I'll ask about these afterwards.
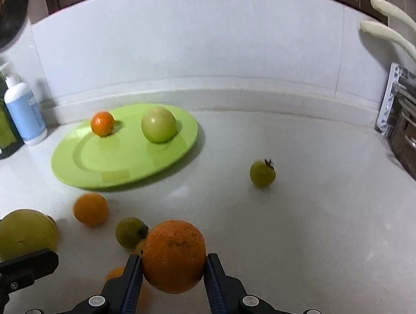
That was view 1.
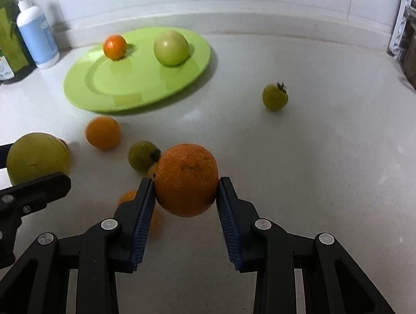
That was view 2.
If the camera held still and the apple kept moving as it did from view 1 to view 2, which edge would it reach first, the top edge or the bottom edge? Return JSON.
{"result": "the top edge"}

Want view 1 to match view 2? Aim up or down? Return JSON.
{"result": "down"}

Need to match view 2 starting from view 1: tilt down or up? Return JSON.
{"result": "down"}

